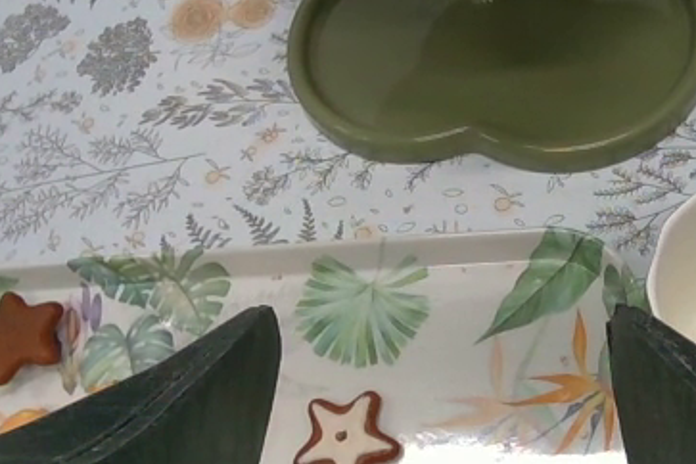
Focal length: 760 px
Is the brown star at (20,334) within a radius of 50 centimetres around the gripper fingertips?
Yes.

